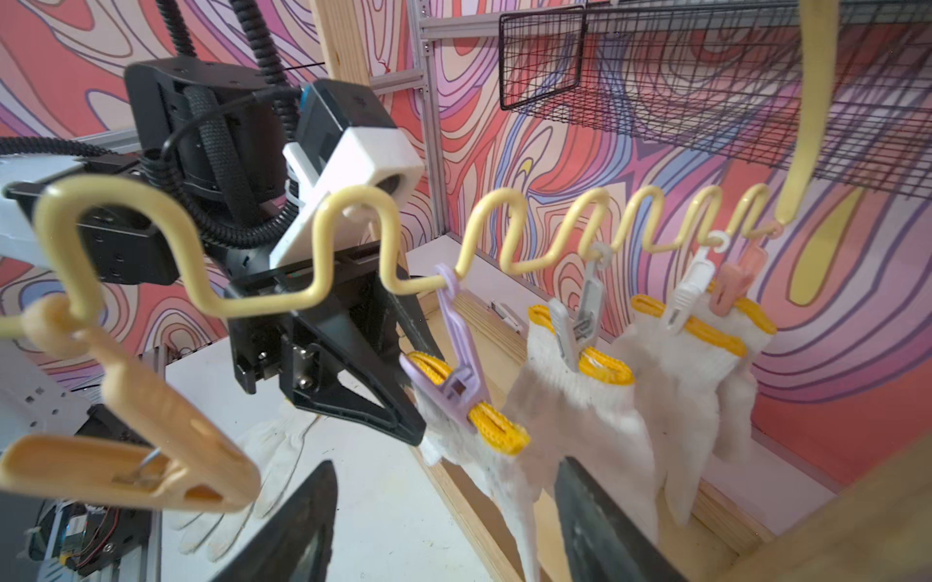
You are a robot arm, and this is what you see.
What lateral offset separates the hanging glove at column 497, row 434 from the gripper's fingertips, in m? Answer: Right by 0.020 meters.
would 0.08 meters of forward travel leave the gripper short of the hanging glove at column 497, row 434
(Y/N) Answer: N.
